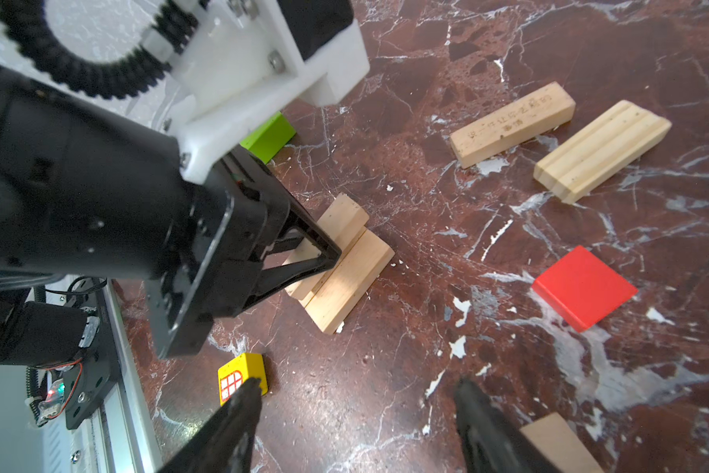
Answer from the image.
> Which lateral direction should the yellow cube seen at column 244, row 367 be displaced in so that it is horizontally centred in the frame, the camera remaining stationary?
right
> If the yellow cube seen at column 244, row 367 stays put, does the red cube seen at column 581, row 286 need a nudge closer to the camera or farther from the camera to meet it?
farther
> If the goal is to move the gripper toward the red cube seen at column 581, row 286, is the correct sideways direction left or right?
right
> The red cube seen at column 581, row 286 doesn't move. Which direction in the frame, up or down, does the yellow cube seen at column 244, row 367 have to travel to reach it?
up
